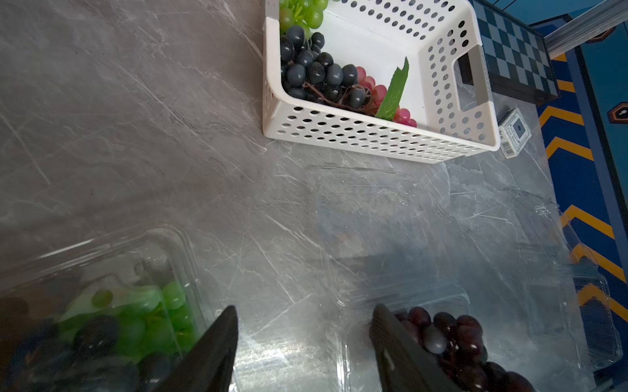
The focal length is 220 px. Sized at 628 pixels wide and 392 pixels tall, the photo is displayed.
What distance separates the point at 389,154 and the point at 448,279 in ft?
0.616

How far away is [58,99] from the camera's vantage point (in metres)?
0.173

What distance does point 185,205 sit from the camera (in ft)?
0.641

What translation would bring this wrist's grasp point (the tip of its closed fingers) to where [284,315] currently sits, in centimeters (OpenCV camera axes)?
(-2.2, 6.0, 11.7)

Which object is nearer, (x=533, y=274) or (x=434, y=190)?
(x=434, y=190)

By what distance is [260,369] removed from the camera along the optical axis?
0.643 feet

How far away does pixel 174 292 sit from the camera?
163mm

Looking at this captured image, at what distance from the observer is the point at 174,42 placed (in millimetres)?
217

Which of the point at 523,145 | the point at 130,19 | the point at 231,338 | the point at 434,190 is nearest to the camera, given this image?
the point at 231,338

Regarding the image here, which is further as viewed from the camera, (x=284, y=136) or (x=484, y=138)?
(x=484, y=138)

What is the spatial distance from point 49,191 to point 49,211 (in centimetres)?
1.4

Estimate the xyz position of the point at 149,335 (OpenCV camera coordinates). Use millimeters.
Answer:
(-103, 88, 144)

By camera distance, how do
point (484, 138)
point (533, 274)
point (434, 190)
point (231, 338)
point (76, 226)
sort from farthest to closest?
point (533, 274) → point (434, 190) → point (484, 138) → point (76, 226) → point (231, 338)

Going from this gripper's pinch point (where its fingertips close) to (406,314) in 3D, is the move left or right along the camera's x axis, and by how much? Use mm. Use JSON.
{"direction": "right", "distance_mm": 101}

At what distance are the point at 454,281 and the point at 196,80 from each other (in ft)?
1.320

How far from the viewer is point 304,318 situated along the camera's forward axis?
219 millimetres

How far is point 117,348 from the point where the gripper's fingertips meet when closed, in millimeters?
108

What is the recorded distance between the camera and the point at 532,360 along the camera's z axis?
0.353 m

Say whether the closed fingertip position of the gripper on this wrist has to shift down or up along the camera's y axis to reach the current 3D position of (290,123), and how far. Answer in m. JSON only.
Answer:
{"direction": "up", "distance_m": 0.110}

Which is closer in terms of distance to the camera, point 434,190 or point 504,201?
point 434,190

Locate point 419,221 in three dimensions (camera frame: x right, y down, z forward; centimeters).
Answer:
(15.8, 3.8, 30.8)

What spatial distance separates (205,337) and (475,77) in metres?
0.403

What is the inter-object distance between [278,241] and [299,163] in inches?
3.29

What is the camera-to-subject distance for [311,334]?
8.66 inches

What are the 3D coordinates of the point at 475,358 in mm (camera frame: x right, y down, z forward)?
(129, 119, 168)

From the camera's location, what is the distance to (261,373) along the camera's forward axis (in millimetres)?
196

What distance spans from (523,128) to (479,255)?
291mm
